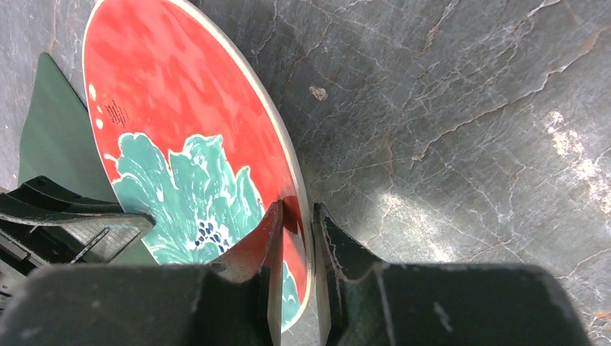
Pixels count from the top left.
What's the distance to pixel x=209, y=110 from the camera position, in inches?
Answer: 6.8
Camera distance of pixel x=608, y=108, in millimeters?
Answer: 105
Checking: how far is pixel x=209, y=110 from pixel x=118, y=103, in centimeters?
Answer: 9.0
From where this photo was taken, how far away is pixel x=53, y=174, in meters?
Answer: 0.378
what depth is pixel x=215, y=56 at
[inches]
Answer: 5.6
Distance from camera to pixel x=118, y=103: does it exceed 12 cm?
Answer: Yes
